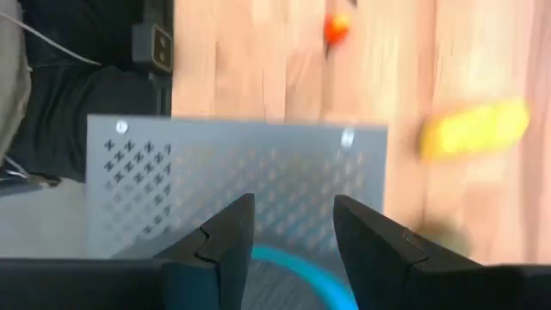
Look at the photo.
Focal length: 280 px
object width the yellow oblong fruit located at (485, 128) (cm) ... 5
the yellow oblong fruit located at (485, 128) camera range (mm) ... 300
